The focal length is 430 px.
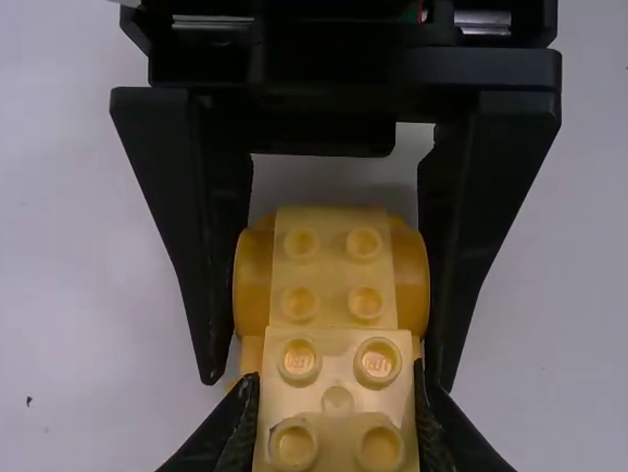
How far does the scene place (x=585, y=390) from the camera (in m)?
0.131

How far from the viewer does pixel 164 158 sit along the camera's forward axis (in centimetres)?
9.7

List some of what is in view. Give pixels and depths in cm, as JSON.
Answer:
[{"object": "pale yellow studded block", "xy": [338, 402], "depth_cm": 8.4}]

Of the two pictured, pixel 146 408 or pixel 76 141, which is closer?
pixel 146 408

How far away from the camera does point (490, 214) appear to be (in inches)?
3.81

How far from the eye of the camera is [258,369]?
11.1cm

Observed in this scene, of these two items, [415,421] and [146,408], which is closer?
[415,421]

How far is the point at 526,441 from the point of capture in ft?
0.409

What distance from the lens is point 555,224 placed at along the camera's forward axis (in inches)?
6.34

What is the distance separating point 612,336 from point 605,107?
0.111 metres

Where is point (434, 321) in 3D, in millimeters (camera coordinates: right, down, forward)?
(32, 22, 110)

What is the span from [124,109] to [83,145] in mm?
112

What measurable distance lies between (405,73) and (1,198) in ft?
0.561

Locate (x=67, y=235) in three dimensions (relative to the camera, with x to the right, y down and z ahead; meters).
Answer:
(-0.095, 0.000, 0.166)

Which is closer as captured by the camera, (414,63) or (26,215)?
(414,63)

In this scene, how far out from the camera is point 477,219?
0.320ft

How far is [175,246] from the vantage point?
0.105m

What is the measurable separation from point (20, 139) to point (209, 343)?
0.147 meters
